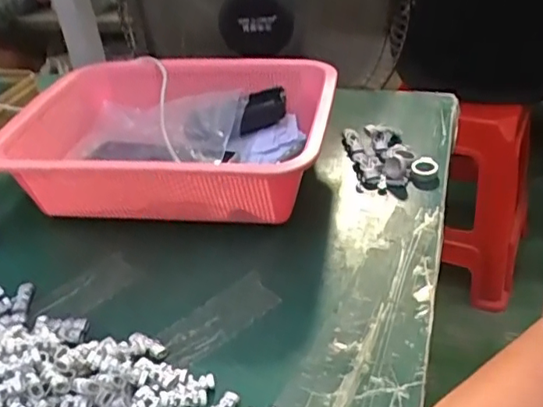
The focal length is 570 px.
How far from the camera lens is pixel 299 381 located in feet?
1.240

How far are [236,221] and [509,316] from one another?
1028 millimetres

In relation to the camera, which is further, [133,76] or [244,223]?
[133,76]

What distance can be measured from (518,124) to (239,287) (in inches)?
35.29

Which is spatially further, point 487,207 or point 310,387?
point 487,207

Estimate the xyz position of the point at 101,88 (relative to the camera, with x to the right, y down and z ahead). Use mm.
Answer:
(-188, -127, 640)

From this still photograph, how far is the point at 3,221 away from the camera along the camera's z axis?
0.550m

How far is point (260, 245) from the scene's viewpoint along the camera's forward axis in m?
0.499

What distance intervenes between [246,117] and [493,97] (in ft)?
2.584

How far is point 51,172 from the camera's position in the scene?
0.495 meters

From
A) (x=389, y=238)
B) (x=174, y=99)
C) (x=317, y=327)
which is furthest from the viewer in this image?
(x=174, y=99)

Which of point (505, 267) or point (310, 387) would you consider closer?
point (310, 387)

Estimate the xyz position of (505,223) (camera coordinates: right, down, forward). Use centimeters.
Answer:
(54.4, 4.6, 130.2)

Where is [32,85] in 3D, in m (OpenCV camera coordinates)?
(-0.286, -0.142, 0.697)

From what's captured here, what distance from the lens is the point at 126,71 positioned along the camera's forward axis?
626 mm

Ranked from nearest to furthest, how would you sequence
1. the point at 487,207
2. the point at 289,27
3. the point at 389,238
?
1. the point at 389,238
2. the point at 289,27
3. the point at 487,207

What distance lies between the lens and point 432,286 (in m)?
0.434

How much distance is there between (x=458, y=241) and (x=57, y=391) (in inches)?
42.36

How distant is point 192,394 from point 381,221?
228mm

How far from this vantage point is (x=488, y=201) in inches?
48.74

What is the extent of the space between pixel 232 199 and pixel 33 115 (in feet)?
0.769

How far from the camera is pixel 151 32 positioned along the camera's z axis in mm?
888

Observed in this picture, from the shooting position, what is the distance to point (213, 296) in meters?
0.452
